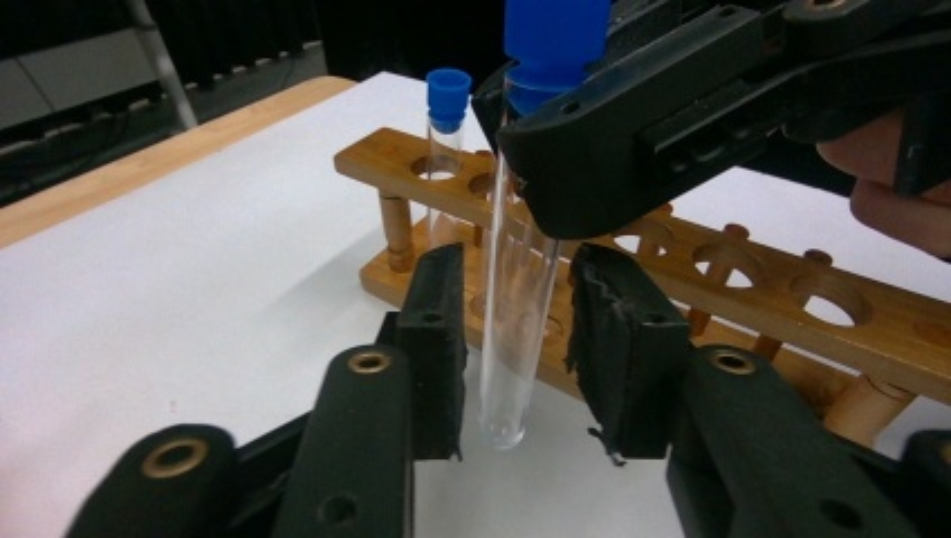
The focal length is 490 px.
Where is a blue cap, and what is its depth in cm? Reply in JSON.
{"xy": [447, 81], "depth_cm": 18.1}
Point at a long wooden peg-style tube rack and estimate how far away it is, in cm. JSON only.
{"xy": [712, 265], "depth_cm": 17.3}
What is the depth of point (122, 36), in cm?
139.9
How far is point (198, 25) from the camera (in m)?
1.899
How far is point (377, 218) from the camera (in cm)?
32.7
